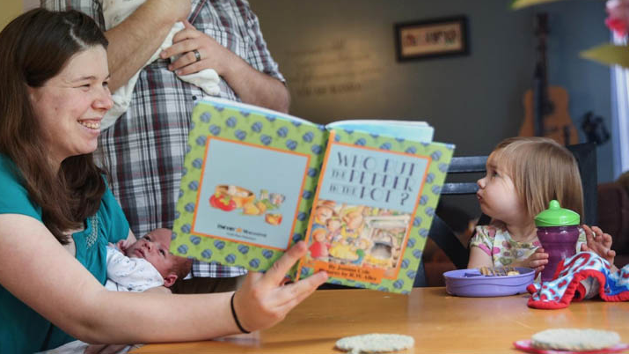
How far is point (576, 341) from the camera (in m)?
0.909
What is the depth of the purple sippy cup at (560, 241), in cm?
134.5
